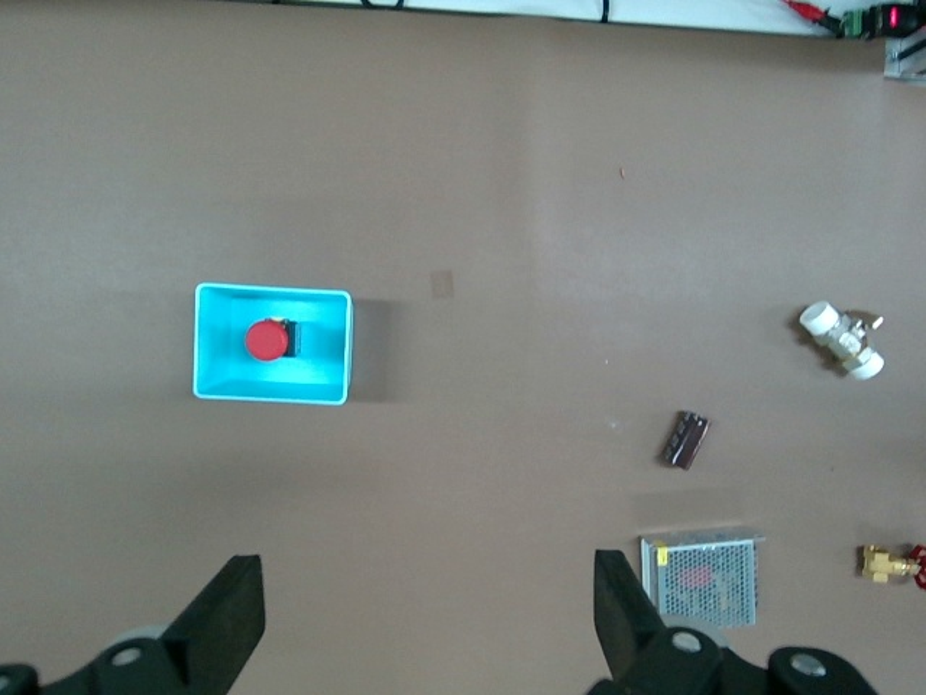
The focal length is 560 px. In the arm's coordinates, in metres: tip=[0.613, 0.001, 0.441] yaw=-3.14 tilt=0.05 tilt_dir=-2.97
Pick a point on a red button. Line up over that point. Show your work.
Red button: pixel (265, 342)
Where the gripper would land: (436, 379)
Error right in the image ≈ -0.157 m
Error up in the image ≈ 0.047 m
Image right, in the arm's axes = (cos(yaw), sin(yaw)) = (cos(-3.14), sin(-3.14)) = (-1.000, -0.002)
Image up, in the arm's axes = (-sin(yaw), cos(yaw)) = (0.002, -1.000)
Move = error right × image right + error up × image up = -0.157 × (-1.000, -0.002) + 0.047 × (0.002, -1.000) = (0.157, -0.047) m
New position = tip + move = (0.613, 0.001) + (0.157, -0.047) = (0.770, -0.046) m
Distance to move = √(0.157² + (-0.047)²) = 0.164 m
Lined up to begin with (within 0.02 m)? 0.164 ≥ 0.02, so no
